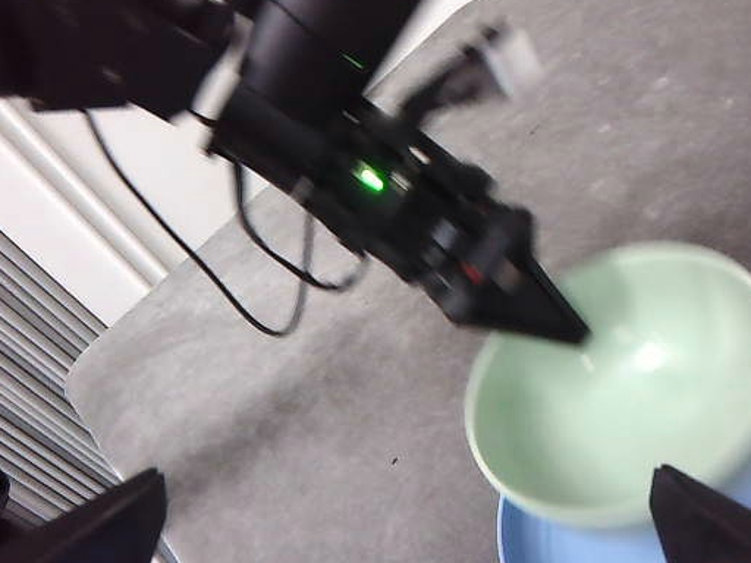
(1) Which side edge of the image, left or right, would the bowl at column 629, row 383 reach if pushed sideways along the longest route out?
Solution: left
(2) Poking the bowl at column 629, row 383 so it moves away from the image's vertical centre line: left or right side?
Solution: left
